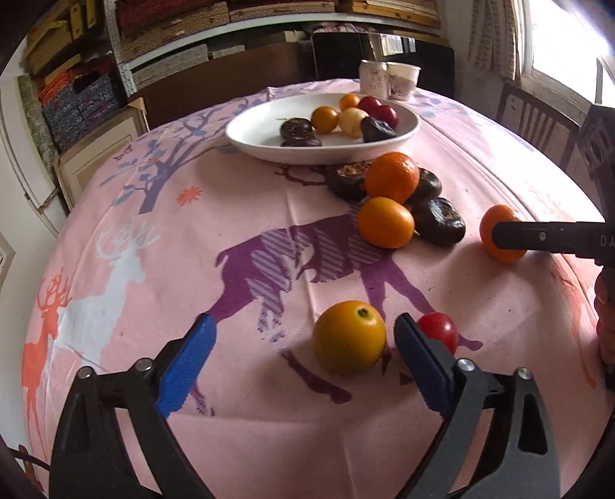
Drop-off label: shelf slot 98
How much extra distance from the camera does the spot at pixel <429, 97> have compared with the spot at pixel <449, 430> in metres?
Roughly 0.366 m.
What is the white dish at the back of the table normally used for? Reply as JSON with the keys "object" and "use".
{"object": "white dish", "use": "holding or serving food"}
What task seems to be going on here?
Picking up small round items, perhaps to put in a dish.
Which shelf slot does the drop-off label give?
Slot 98
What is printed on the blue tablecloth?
The tablecloth is pink, with animals and trees.
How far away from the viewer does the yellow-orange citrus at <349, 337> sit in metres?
Its depth is about 0.099 m.
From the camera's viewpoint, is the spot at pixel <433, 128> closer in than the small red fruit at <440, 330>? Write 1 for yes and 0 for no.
0
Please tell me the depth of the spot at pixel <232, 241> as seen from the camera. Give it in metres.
0.184 m, roughly.
